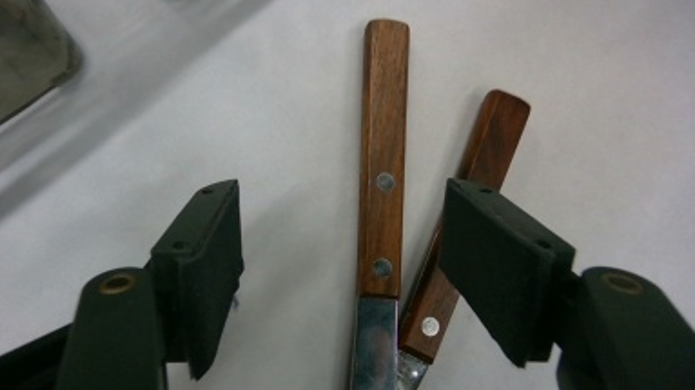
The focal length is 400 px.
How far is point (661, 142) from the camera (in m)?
0.158
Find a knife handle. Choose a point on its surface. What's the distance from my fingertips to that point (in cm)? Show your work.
Where the fingertips would meet: pixel (343, 206), depth ~ 11.4 cm
Knife handle: pixel (385, 39), depth ~ 14.0 cm
Ahead = object depth - fingertip depth = 14.0 - 11.4 = 2.6 cm
Right of the fingertips ~ 1.7 cm
Down from the fingertips ~ -5.8 cm
Total distance = sqrt(ahead**2 + right**2 + down**2) = sqrt(2.6**2 + 1.7**2 + (-5.8)**2) = 6.6 cm
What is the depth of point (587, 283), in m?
0.063
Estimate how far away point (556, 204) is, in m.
0.147
